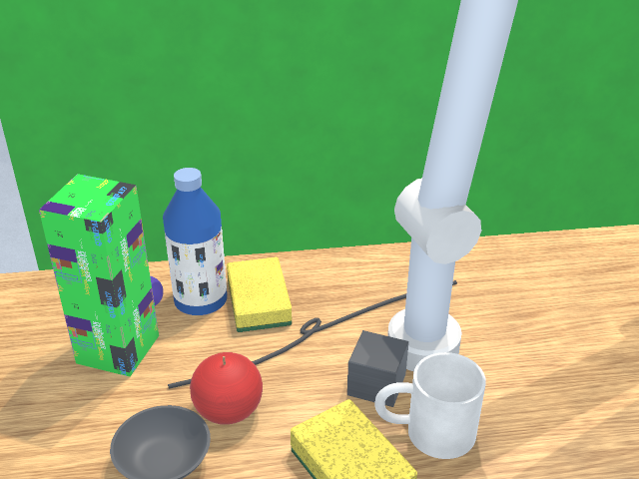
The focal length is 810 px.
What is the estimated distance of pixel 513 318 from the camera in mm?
982

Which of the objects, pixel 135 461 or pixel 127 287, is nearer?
pixel 135 461

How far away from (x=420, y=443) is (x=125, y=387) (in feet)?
1.073

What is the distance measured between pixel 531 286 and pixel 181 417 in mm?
477

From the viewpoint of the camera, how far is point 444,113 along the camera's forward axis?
2.457 feet

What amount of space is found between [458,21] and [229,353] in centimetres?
40.1

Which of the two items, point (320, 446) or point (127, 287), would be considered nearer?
point (320, 446)

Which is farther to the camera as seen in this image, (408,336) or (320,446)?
(408,336)

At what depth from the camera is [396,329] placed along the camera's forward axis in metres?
0.914

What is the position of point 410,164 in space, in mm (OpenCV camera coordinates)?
(162, -134, 1429)

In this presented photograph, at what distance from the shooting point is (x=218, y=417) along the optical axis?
814 millimetres

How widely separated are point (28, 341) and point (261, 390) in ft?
0.997

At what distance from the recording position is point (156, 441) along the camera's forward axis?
823mm

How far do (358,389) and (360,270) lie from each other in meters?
0.225

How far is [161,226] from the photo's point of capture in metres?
1.435

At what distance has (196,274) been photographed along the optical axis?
0.948 metres

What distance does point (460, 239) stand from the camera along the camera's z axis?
0.808 meters

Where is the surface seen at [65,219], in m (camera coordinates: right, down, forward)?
(-0.247, -0.020, 0.789)

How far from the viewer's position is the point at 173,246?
0.932 meters

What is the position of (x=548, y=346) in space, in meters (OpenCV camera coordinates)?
(0.269, 0.126, 0.942)

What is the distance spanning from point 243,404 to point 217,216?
0.230 metres
